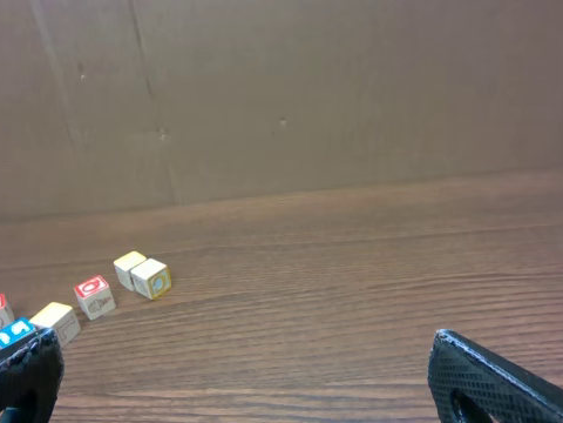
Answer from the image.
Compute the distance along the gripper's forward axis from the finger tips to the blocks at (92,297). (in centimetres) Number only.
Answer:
25
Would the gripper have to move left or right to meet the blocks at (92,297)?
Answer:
left
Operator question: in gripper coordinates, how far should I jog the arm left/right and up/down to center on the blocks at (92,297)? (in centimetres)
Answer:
left by 16 and down by 18
